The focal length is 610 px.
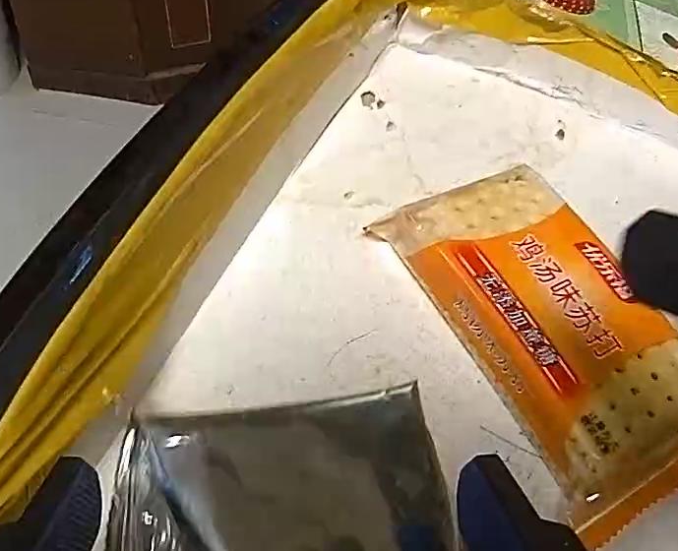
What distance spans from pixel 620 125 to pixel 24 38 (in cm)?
163.3

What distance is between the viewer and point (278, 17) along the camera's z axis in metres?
0.310

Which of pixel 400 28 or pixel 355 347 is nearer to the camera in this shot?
pixel 355 347

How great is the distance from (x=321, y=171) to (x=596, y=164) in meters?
0.119

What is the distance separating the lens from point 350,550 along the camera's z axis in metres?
0.115

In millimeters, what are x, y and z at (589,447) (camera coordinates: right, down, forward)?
(65, 43, 141)

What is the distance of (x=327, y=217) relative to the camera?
0.207 metres

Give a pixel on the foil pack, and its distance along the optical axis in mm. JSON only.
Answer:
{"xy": [296, 526], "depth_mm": 116}

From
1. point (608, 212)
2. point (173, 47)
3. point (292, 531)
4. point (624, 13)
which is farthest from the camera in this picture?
point (173, 47)

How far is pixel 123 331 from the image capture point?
0.141 m

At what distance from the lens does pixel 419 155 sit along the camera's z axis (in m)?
0.232

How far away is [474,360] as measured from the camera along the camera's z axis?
0.577ft

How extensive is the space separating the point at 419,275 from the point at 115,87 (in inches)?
59.28

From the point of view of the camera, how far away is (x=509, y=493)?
0.098m

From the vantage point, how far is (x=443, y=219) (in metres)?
0.186

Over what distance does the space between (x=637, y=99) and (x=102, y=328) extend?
0.245m

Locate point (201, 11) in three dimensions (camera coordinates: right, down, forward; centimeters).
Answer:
(-32.4, -65.2, 136.4)

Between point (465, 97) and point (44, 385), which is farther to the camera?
point (465, 97)
